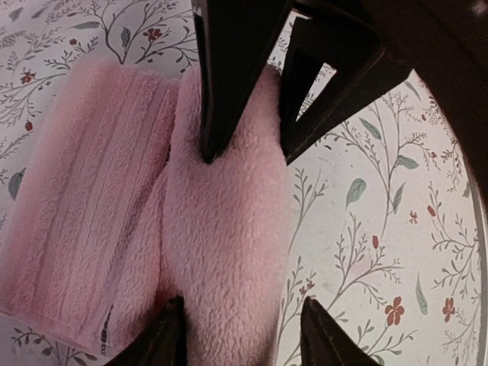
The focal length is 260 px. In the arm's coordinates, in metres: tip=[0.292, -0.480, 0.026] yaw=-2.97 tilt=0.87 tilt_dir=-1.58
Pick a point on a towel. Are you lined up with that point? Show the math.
Towel: pixel (80, 249)
Where the gripper would land if lowered vertically: (242, 310)
Offset right in the picture ≈ -0.072 m
Offset up in the picture ≈ 0.021 m
Picture right, in the arm's axes = (cos(yaw), sin(yaw)) = (cos(-2.97), sin(-2.97)) = (-0.985, -0.171)
Picture up, in the arm's axes = (-sin(yaw), cos(yaw)) = (0.171, -0.985)
Move = offset right × picture right + offset up × picture up = -0.072 × (-0.985, -0.171) + 0.021 × (0.171, -0.985) = (0.075, -0.008) m
New position = tip + move = (0.292, -0.480) + (0.075, -0.008) = (0.367, -0.488) m
Distance to move = √(0.075² + (-0.008)²) = 0.075 m
Lined up (within 0.02 m)? 0.075 ≥ 0.02, so no
